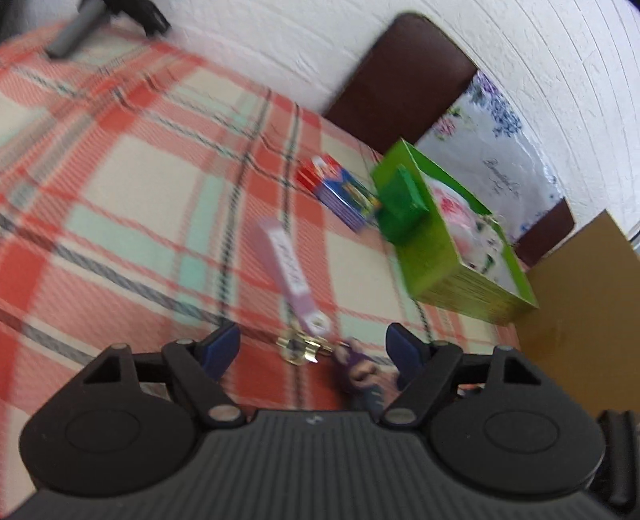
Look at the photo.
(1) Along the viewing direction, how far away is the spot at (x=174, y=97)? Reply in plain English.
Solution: From the viewpoint of this photo, the spot at (x=174, y=97) is 9.8 inches away.
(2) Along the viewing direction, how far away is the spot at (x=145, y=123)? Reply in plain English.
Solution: From the viewpoint of this photo, the spot at (x=145, y=123) is 8.2 inches away.
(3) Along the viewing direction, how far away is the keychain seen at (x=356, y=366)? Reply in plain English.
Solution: From the viewpoint of this photo, the keychain seen at (x=356, y=366) is 6.9 inches away.
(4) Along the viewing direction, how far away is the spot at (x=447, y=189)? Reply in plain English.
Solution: From the viewpoint of this photo, the spot at (x=447, y=189) is 14.1 inches away.
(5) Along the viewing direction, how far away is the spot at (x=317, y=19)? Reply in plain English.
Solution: From the viewpoint of this photo, the spot at (x=317, y=19) is 13.4 inches away.
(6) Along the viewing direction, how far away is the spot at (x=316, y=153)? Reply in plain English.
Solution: From the viewpoint of this photo, the spot at (x=316, y=153) is 13.7 inches away.
